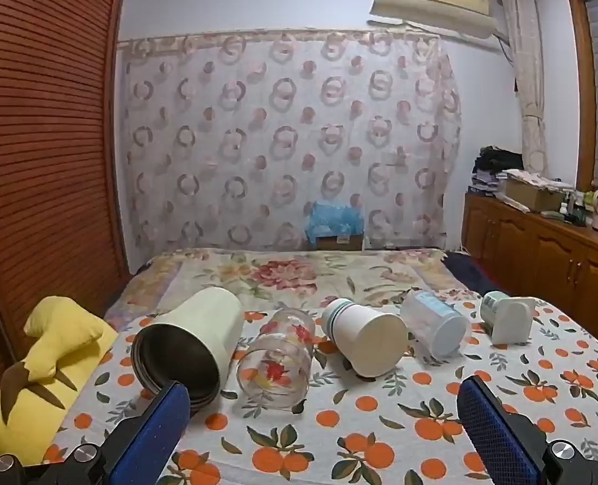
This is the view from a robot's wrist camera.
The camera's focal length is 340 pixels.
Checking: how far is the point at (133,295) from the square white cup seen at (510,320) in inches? Around 41.3 inches.
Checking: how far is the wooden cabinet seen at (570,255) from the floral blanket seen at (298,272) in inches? Around 51.3 inches.
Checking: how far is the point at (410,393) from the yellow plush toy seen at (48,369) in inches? Around 21.1 inches.
